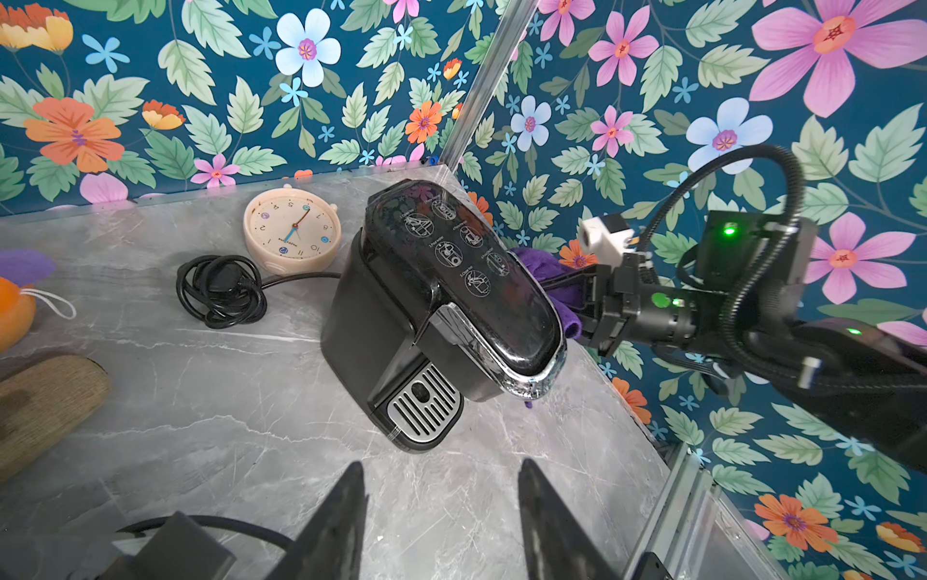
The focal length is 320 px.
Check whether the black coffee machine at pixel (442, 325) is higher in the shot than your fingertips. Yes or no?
Yes.
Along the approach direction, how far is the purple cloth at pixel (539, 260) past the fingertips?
~26.7 centimeters.
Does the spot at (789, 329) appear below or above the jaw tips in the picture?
Above.
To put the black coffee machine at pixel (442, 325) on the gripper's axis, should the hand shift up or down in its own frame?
Down.
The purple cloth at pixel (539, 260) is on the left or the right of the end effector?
Right.
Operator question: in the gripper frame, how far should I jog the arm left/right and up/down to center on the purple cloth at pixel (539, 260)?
9.9 centimeters right / 4.3 centimeters down.
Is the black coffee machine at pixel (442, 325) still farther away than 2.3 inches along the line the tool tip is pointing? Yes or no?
Yes.
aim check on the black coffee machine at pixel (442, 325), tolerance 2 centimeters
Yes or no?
No.
